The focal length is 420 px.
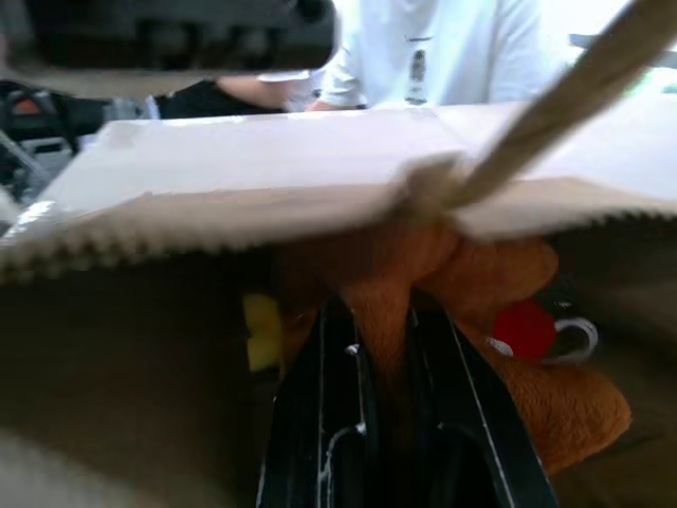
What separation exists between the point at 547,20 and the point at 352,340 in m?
0.857

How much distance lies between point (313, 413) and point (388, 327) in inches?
1.02

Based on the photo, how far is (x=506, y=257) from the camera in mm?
104

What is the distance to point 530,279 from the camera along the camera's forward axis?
0.107 m

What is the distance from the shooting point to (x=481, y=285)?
0.345 ft

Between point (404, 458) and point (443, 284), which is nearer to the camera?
point (404, 458)

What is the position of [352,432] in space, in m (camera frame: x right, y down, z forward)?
(0.003, 0.027, 0.062)

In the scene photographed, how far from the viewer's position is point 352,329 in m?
0.076

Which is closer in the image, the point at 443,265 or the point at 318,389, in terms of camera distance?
the point at 318,389

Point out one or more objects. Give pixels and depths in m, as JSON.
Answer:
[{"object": "orange-brown plush toy", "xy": [497, 277], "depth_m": 0.105}]

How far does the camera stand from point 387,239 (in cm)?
9.3

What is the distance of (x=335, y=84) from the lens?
0.871m

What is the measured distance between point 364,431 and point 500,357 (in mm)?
51

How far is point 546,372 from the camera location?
97mm

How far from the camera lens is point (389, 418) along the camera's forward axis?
7.3cm

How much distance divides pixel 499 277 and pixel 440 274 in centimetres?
1.5

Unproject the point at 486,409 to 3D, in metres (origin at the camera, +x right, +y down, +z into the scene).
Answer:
(0.023, 0.024, 0.063)

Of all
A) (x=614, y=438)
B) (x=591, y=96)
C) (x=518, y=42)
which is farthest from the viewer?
(x=518, y=42)
